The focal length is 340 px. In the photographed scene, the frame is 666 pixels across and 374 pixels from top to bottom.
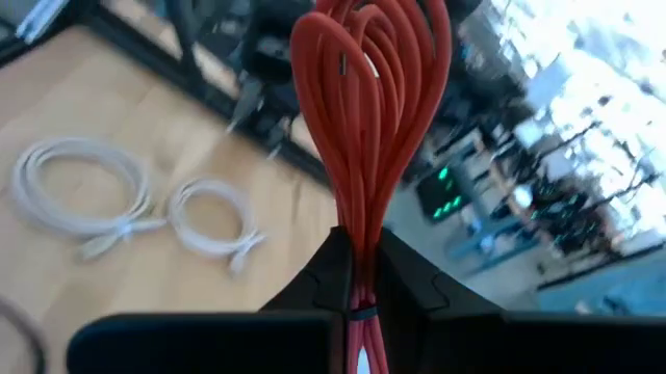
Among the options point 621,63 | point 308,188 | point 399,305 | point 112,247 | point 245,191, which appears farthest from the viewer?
point 621,63

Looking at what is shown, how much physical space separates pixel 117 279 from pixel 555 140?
14.839ft

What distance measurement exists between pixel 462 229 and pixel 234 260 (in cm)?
397.3

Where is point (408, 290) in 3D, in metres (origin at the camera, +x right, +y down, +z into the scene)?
(0.016, 0.021, 0.068)

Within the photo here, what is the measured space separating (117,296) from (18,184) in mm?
161

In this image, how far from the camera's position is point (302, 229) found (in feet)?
2.25

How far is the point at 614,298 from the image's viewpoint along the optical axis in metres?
2.96

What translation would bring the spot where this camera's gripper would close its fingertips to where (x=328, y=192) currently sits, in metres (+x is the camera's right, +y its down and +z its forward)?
(-0.018, 0.000, 0.732)

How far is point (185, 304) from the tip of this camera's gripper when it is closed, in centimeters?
39.6

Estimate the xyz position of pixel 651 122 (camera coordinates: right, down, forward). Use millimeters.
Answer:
(3355, -661, 3510)

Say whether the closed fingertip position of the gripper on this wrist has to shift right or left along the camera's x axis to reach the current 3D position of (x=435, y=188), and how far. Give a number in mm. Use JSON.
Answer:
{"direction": "right", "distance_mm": 1204}

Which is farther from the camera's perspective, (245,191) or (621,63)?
(621,63)

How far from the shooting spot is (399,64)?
0.285 ft

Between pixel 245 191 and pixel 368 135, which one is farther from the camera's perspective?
pixel 245 191

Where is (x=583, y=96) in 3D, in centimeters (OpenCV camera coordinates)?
(289.0, -102.4, 384.4)

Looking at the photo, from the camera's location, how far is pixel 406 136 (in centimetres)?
9.1

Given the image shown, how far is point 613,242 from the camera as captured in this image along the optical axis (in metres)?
3.37

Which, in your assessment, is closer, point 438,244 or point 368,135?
point 368,135

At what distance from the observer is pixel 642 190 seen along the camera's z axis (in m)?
3.35

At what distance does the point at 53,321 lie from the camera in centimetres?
32.5

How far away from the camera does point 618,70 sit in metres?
3.75

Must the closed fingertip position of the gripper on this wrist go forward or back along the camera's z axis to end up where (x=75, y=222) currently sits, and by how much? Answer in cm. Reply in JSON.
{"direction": "forward", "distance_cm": 27.4}

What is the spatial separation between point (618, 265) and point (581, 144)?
133.3 cm

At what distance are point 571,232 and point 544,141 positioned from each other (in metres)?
1.07

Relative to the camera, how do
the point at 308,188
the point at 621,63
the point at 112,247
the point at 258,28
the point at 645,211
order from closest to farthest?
the point at 258,28 < the point at 112,247 < the point at 308,188 < the point at 645,211 < the point at 621,63

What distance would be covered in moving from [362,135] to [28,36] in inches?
24.41

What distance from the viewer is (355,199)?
95 mm
